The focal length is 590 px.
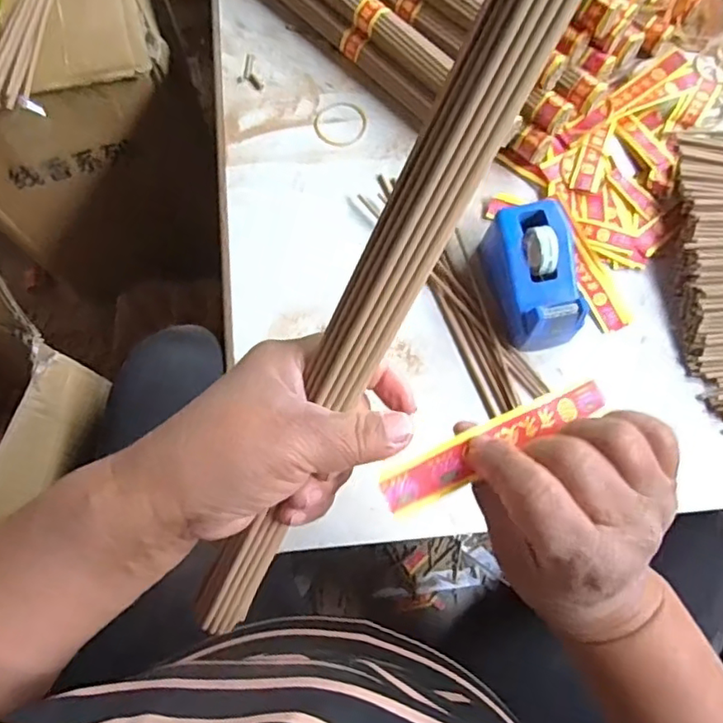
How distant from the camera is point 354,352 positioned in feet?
0.751

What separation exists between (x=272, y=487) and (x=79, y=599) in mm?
97

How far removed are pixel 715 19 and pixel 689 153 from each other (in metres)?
0.158

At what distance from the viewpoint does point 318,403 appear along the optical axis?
0.769 ft

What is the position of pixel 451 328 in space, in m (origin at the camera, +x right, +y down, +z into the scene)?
(0.070, -0.024, 0.463)

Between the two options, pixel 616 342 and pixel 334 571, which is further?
pixel 334 571

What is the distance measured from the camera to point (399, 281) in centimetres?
21.8

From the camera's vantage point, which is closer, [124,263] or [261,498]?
[261,498]

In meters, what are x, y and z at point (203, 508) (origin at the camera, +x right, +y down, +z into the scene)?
(-0.060, 0.056, 0.219)

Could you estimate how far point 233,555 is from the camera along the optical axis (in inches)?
10.32

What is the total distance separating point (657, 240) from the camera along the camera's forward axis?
0.485 m

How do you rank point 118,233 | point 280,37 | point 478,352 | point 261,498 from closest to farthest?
point 261,498, point 478,352, point 280,37, point 118,233

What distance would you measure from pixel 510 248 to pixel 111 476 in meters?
0.316

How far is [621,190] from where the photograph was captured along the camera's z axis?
1.634 ft

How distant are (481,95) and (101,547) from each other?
21.4cm

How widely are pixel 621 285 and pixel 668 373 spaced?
3.07 inches

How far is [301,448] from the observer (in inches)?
8.67

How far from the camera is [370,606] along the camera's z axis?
79.0 centimetres

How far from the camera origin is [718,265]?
454 millimetres

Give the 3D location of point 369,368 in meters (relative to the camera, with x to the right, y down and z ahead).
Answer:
(0.003, 0.003, 0.234)

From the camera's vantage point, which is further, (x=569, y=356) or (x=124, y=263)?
(x=124, y=263)

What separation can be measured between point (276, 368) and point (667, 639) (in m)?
0.203

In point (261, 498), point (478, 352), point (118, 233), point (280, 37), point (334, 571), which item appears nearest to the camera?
point (261, 498)
